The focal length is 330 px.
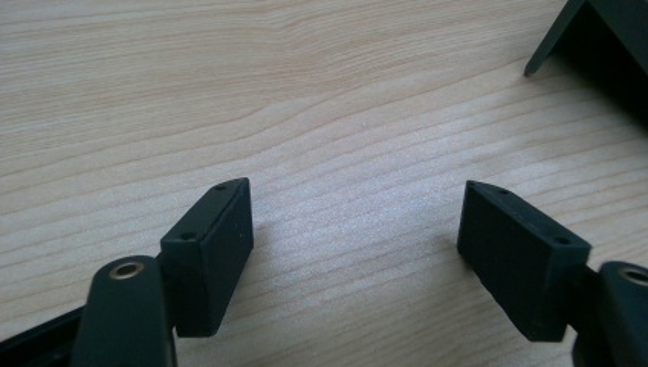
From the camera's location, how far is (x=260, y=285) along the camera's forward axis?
104 mm

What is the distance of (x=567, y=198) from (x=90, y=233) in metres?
0.17

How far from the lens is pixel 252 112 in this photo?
5.34 inches

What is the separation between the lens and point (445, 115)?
13.6 cm

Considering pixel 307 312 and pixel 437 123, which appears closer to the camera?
pixel 307 312

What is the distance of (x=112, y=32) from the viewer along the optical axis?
0.519 ft

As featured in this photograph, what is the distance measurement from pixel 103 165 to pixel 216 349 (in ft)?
0.26

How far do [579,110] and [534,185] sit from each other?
46mm

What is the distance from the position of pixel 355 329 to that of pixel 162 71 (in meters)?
0.13

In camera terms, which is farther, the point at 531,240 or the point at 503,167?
the point at 503,167

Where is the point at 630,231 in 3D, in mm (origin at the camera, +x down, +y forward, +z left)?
(16, 112, -105)

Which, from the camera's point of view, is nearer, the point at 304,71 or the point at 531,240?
the point at 531,240

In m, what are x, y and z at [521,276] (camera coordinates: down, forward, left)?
(0.020, 0.070, -0.042)

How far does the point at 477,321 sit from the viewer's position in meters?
0.10

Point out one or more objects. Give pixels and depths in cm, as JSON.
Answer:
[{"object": "wooden bench", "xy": [230, 92], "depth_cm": 14.0}]

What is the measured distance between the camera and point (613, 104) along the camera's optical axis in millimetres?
139

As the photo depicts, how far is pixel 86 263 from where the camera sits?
0.11m

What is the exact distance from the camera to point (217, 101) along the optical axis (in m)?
0.14
